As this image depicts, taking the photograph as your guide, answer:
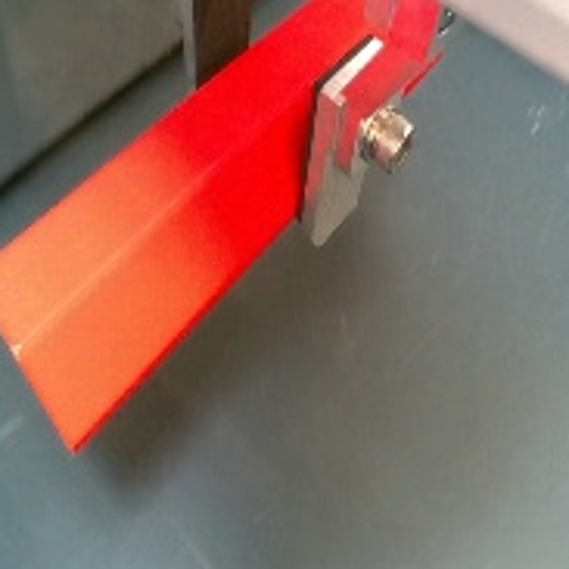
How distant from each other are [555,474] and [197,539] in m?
0.110

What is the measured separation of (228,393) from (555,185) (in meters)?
0.154

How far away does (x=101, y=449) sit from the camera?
15.1 centimetres

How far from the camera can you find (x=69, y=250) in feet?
0.340

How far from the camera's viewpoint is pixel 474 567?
5.72 inches

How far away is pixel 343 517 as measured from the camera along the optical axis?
0.488 feet

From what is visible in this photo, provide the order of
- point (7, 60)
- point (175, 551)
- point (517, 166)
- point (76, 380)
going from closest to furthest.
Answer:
point (76, 380) < point (175, 551) < point (7, 60) < point (517, 166)

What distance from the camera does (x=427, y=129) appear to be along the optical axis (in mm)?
227

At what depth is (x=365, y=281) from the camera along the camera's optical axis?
0.187m

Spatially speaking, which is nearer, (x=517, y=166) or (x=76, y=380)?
(x=76, y=380)

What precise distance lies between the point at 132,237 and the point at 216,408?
0.217ft

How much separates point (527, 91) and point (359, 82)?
0.160 meters

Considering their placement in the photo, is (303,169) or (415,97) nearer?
(303,169)

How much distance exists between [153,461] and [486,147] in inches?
6.79

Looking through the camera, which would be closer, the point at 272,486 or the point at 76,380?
the point at 76,380

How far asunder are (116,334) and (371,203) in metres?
0.125

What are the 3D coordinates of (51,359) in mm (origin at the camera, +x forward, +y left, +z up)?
(97, 48, -12)

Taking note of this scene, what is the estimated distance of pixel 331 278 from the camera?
18.6 cm

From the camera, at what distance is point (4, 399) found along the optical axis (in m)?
0.156

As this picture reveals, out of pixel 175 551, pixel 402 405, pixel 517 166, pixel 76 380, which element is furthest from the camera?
pixel 517 166

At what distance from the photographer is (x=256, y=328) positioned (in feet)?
0.574

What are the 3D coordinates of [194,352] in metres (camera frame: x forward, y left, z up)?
(0.169, 0.032, -0.018)

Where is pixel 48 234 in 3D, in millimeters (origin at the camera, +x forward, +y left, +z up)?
(105, 53, 8)
